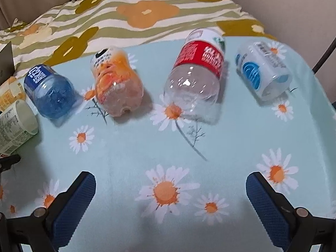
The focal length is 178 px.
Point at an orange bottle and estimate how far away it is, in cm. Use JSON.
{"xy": [115, 82], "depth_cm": 18.6}
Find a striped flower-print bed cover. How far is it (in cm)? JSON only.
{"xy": [146, 9], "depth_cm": 72.4}
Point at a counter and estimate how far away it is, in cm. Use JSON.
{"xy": [227, 230], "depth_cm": 15.7}
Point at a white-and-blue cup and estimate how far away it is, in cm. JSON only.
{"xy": [262, 70], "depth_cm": 19.8}
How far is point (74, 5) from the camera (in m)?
0.897
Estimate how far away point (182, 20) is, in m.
0.654
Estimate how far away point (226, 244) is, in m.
0.149
